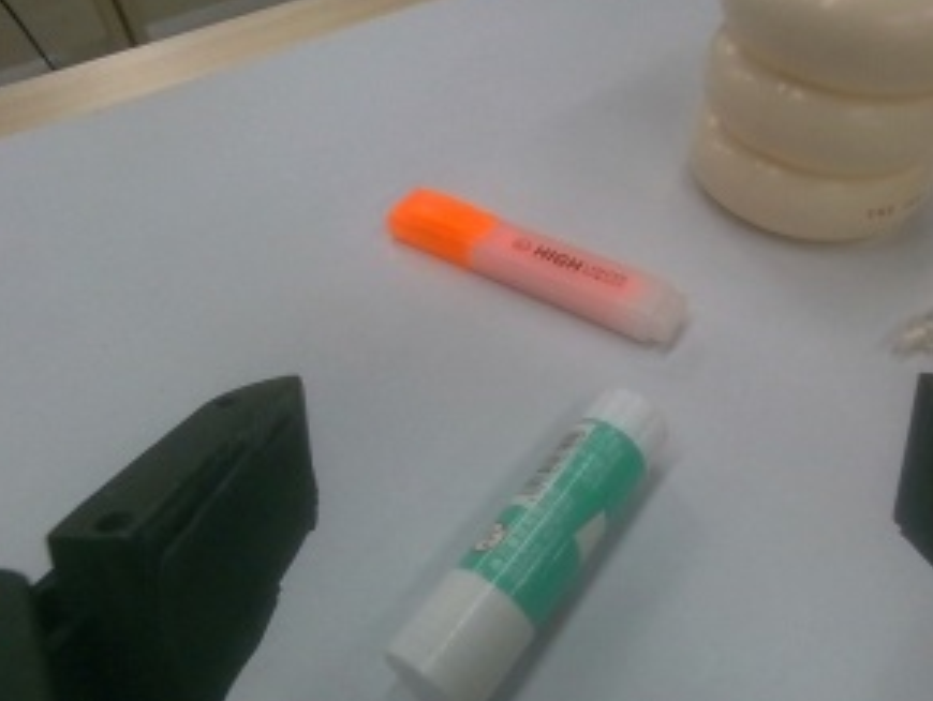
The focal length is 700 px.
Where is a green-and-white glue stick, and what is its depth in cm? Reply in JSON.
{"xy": [532, 548], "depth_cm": 17.3}
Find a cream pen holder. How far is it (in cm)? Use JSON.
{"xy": [834, 123], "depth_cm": 24.5}
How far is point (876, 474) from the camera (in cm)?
21.7
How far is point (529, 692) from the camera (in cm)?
17.4
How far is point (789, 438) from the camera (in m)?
0.226
